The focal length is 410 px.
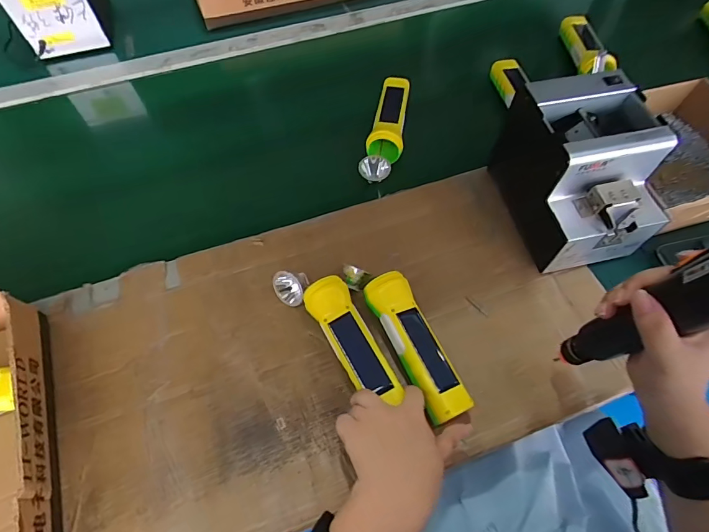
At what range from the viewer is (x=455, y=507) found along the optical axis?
0.465m

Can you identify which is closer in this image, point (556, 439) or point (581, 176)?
point (581, 176)

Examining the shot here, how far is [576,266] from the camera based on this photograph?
20.00 inches

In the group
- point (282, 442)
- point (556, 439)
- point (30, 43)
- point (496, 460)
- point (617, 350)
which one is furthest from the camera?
point (30, 43)

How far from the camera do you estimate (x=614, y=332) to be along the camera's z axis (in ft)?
1.132

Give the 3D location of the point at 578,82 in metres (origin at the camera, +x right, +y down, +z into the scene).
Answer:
(0.288, -0.235, 0.529)

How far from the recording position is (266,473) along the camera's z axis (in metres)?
0.412

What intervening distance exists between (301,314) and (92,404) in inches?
9.47

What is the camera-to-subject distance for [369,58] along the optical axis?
78.7 centimetres

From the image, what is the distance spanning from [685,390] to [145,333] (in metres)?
0.517

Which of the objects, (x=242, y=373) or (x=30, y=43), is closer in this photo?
(x=242, y=373)

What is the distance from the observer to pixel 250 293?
0.511 metres

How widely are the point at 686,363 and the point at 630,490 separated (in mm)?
152

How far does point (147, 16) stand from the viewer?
773mm

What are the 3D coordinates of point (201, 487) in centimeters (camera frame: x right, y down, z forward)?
(-15.1, 21.8, 40.5)

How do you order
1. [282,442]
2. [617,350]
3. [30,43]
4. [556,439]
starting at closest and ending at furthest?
[617,350], [282,442], [556,439], [30,43]

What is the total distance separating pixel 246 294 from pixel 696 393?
441 millimetres

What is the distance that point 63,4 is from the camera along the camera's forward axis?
67.4 cm

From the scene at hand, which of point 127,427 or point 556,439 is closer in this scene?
point 127,427

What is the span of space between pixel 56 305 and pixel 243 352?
243mm

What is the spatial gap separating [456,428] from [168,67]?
0.756m

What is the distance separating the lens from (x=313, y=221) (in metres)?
0.557

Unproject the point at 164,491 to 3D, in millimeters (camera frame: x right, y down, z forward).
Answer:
(-185, 221, 402)
